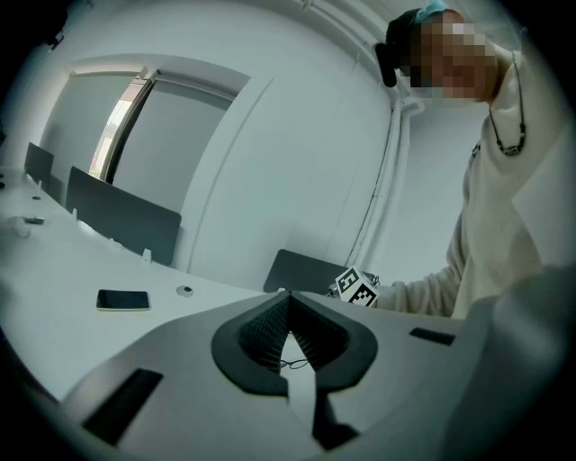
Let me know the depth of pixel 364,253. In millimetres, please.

939 millimetres

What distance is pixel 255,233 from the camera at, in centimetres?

66.4 centimetres

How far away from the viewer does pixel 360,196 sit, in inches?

36.6 inches

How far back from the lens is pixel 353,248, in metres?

1.002 metres

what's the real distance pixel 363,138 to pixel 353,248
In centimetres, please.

87.0 centimetres

